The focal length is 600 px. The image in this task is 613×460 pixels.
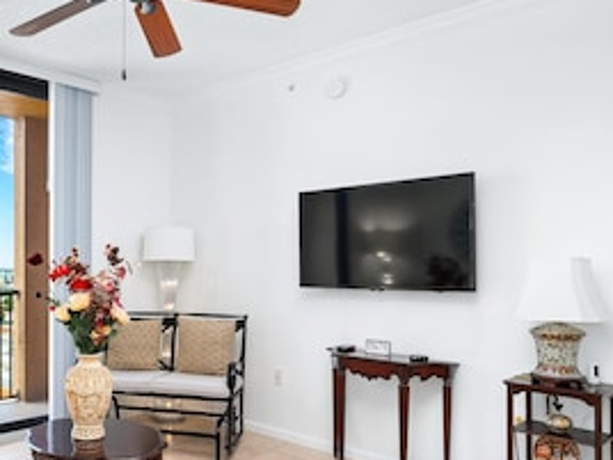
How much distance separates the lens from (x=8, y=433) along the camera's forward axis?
12.7 feet

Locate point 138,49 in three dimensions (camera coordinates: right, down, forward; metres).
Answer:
(-1.16, -1.22, 3.96)

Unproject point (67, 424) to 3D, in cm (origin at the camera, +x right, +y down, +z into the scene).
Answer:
(-117, 95, 271)

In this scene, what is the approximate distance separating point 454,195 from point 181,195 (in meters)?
2.34

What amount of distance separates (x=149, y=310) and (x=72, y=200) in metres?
1.20

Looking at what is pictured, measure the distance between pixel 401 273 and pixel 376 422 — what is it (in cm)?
98

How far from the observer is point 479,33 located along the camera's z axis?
3.75 m

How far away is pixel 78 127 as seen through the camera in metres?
4.37

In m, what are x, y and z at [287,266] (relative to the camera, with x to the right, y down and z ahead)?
(-0.19, 0.27, 4.45)

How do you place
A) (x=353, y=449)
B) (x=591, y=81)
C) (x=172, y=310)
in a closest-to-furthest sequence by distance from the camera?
(x=591, y=81) < (x=353, y=449) < (x=172, y=310)

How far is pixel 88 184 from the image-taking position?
4418 millimetres

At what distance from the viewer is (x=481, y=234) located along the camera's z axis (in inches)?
145

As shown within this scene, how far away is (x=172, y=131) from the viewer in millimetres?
5200

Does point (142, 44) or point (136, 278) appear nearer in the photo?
point (142, 44)

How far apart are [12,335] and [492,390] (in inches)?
154

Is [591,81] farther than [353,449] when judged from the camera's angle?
No

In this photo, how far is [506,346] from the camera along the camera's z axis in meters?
3.58

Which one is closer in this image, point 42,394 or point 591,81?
point 591,81

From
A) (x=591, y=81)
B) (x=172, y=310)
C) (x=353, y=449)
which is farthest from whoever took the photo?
(x=172, y=310)

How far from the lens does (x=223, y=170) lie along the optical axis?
190 inches

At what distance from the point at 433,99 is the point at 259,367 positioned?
2.19 metres

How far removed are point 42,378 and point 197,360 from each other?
1.82m

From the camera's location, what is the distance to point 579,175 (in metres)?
3.43
